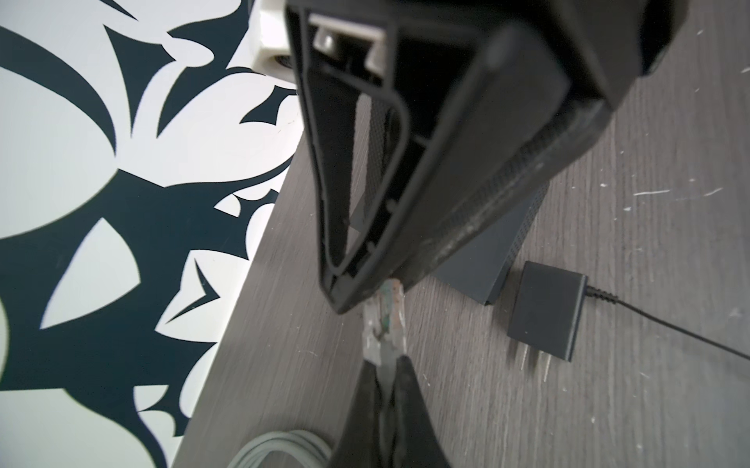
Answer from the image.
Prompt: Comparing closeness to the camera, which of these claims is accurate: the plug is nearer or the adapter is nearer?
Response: the plug is nearer

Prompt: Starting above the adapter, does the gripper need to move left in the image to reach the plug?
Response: yes

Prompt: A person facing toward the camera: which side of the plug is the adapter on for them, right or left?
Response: left

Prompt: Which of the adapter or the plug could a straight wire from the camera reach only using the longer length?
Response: the adapter

